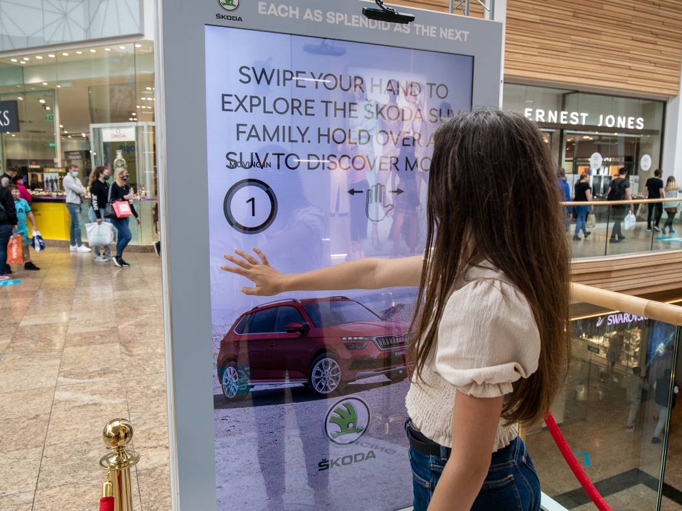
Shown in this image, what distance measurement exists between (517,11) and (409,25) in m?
9.45

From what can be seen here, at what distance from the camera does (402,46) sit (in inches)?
73.0

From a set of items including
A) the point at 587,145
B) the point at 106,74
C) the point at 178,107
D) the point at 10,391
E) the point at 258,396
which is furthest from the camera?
the point at 587,145

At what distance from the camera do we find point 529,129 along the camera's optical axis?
0.96 metres

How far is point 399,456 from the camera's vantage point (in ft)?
6.90

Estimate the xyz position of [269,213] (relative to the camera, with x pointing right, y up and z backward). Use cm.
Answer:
(-22, 13, -173)

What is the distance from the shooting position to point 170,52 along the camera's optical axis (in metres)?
1.48

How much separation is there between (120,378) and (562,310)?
12.3 feet

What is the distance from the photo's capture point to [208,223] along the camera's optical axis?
5.28ft

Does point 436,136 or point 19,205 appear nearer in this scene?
point 436,136

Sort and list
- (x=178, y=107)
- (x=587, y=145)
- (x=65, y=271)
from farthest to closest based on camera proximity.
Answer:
(x=587, y=145) > (x=65, y=271) > (x=178, y=107)

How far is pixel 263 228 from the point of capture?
172 cm

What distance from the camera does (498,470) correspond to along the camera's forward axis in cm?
106

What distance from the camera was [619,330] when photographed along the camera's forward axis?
7.86 ft

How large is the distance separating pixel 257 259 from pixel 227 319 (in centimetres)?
20

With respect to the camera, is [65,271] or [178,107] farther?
[65,271]

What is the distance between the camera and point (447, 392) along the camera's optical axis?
1020mm

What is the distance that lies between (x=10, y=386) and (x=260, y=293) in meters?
3.13

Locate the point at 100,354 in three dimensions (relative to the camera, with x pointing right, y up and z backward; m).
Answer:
(-2.01, -0.83, -4.60)

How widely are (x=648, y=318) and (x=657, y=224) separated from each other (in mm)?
8962

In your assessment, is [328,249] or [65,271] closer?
[328,249]

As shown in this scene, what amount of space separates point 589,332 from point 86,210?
1058 centimetres

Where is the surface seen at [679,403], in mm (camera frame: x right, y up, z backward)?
(1098, -482, -1852)
